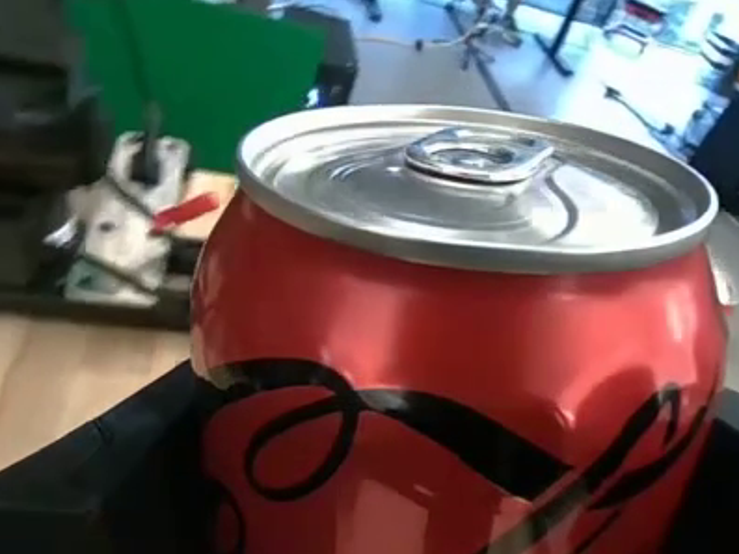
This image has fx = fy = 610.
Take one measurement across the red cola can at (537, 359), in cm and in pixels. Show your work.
Real size ≈ 6.4 cm
Endpoints: (194, 359), (723, 359)
Size in the image = 723 − 194 = 529 px
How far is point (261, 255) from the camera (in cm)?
7.0
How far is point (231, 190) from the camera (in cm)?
51.0
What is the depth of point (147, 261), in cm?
38.2
